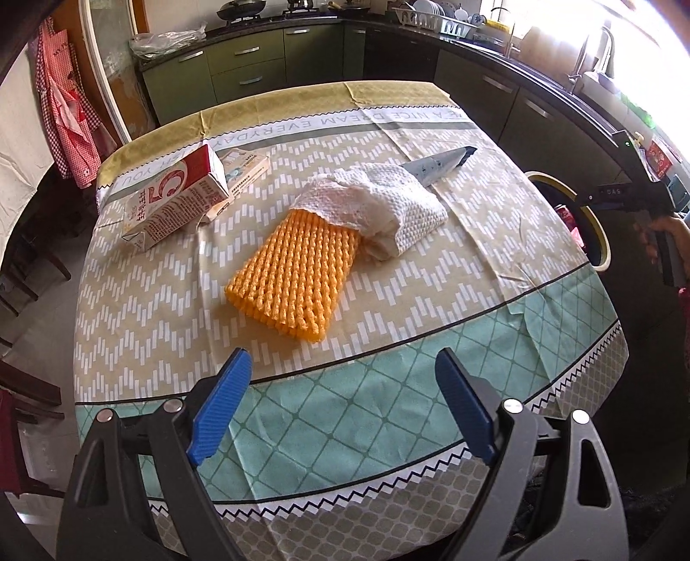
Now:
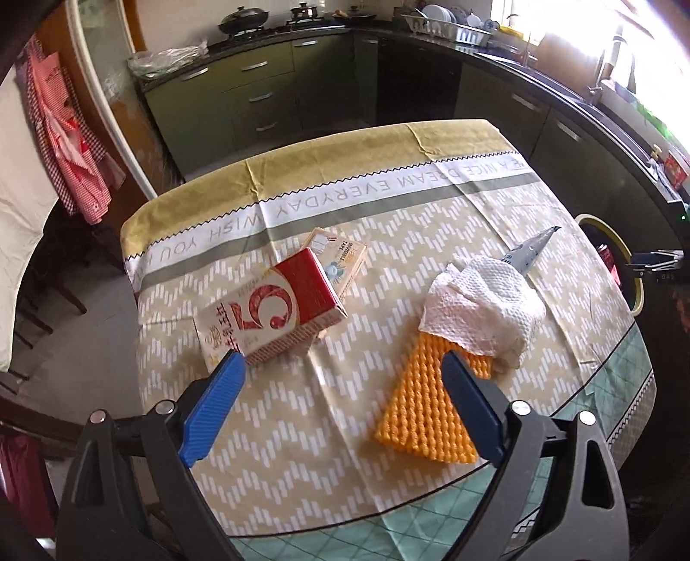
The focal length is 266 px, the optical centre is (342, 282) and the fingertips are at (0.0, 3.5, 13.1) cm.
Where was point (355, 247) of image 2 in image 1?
[258, 157]
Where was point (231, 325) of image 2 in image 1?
[145, 202]
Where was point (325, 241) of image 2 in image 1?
[237, 155]
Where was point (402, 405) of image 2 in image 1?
[252, 263]
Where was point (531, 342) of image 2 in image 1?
[424, 239]
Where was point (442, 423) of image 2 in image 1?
[285, 281]
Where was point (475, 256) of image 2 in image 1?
[368, 164]
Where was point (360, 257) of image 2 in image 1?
[260, 164]
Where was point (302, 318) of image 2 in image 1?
[186, 185]
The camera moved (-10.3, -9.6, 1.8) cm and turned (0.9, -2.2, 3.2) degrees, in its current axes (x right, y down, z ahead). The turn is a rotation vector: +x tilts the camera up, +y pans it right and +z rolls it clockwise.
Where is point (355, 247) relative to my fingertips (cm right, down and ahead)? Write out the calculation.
In image 1: (258, 157)
Lens distortion: too large to triangulate
Depth by eye ~ 24.8 cm
Right of the camera = (x - centre x) * depth / focal length = (355 - 342) * 24.8 / 266 = 1.2 cm
Down from the camera = (y - centre y) * depth / focal length = (247 - 282) * 24.8 / 266 = -3.3 cm
Offset = (right, down, depth) - fingertips = (1.2, -3.3, 24.8) - (0.0, 3.5, 13.1) = (1.2, -6.8, 11.7) cm
Between the fingers? no
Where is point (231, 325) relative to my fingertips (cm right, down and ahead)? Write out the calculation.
In image 1: (145, 202)
Lens distortion: too large to triangulate
Depth by eye ~ 18.6 cm
Right of the camera ~ -8.3 cm
Down from the camera ~ 3.2 cm
Offset = (right, down, depth) - fingertips = (-8.3, 3.2, 18.6) - (0.0, 3.5, 13.1) = (-8.3, -0.3, 5.5) cm
Between the fingers? no
